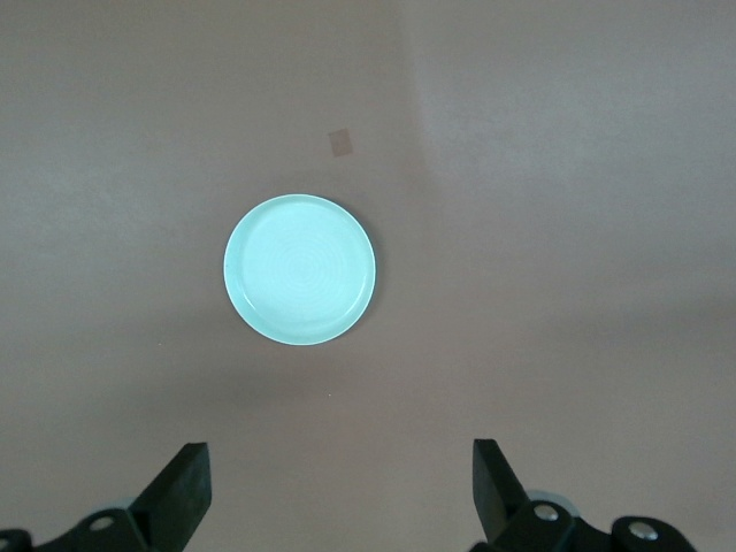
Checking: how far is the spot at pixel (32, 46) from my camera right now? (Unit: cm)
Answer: approx. 52.4cm
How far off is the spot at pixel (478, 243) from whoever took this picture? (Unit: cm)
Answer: approx. 55.4cm
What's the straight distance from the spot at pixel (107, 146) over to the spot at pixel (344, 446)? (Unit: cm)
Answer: approx. 48.5cm
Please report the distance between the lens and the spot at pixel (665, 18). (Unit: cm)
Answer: approx. 51.2cm
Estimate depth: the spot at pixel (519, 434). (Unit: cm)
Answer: approx. 59.2cm
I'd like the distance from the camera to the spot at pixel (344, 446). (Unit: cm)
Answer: approx. 59.8cm
